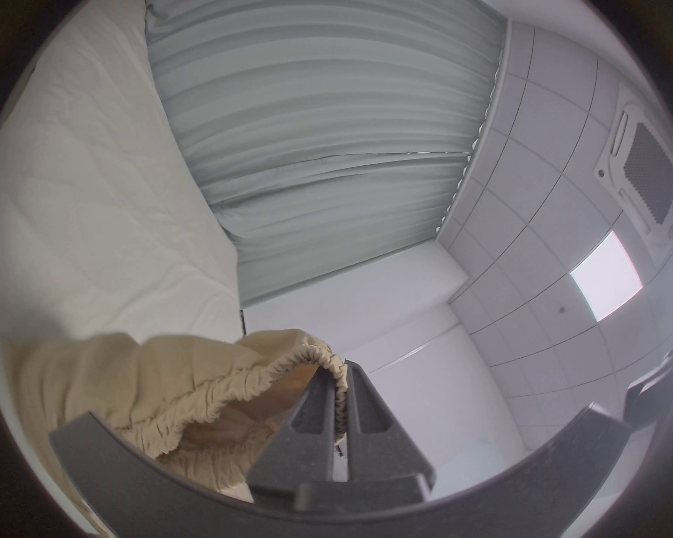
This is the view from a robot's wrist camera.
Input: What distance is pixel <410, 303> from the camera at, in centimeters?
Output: Approximately 205.6 cm.
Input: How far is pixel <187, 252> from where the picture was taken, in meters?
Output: Approximately 0.660 m.
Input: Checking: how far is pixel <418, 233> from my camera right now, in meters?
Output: Approximately 2.285 m.
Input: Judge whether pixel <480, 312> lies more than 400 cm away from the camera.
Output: Nope.
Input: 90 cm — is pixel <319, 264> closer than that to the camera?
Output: Nope.
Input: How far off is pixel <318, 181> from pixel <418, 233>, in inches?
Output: Approximately 62.9 in.
